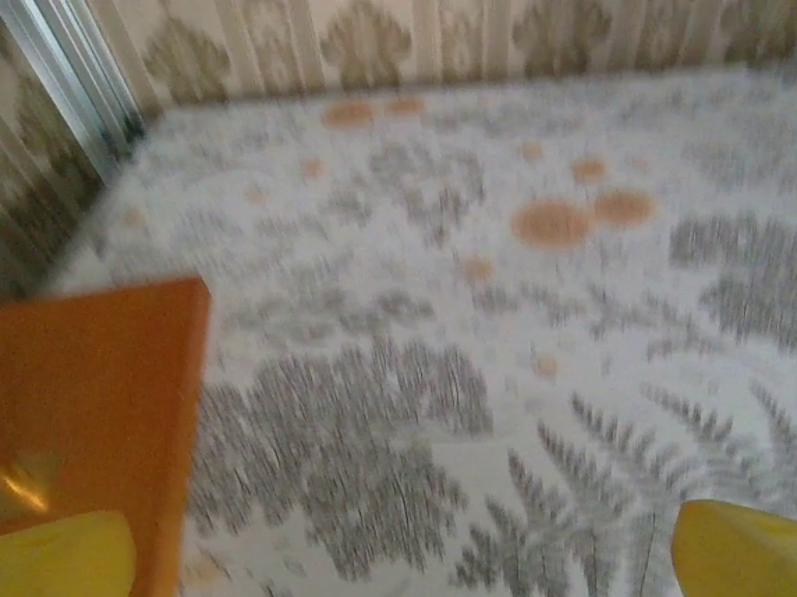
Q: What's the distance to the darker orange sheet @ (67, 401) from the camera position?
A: 24.2 cm from the camera.
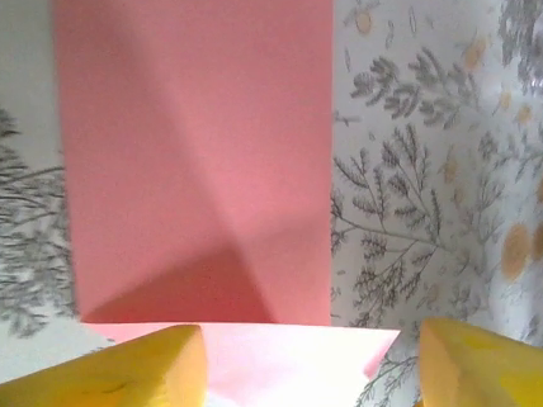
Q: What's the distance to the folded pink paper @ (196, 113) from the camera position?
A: 15.9 cm from the camera.
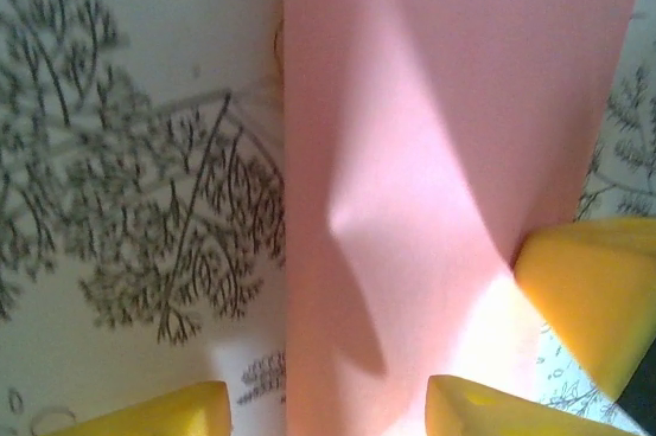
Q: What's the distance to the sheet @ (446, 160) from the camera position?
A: 10.5 cm from the camera.
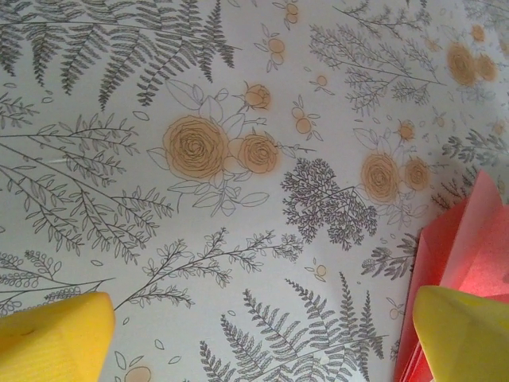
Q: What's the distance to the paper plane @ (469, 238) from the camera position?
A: 24.9 cm from the camera.
